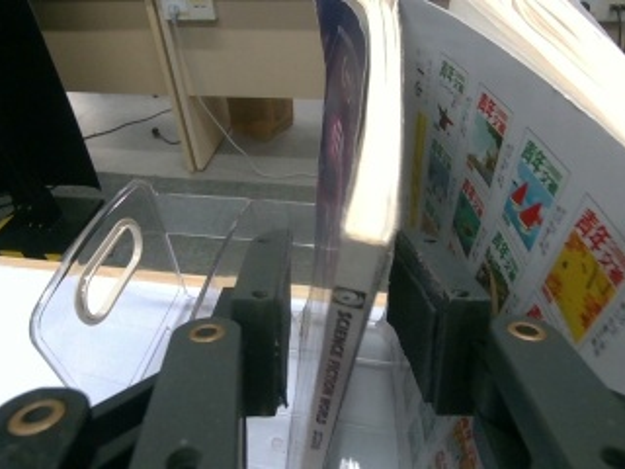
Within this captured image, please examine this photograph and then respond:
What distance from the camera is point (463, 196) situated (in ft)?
0.570

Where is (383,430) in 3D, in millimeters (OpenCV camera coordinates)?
(51, 142, 306)

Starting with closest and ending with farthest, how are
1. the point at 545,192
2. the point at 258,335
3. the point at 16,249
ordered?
1. the point at 258,335
2. the point at 545,192
3. the point at 16,249

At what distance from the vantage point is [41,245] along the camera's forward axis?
1.398m

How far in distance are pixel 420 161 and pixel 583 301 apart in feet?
0.376

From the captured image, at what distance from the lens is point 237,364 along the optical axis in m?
0.061

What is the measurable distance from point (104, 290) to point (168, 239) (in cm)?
7.8

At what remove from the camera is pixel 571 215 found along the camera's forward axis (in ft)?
0.360

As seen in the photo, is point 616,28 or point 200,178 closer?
point 616,28

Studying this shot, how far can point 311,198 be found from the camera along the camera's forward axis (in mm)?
1621

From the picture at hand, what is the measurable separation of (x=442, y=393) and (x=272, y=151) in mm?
1864

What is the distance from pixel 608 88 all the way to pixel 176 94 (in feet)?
5.293

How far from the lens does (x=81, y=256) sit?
0.817 ft

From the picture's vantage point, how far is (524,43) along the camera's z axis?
0.454 feet

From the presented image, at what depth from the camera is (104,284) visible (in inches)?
11.22

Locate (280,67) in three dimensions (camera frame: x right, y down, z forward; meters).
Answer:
(-0.111, -0.569, 1.445)

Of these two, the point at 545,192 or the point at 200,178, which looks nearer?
the point at 545,192

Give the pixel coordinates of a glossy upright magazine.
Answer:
(350, 196)
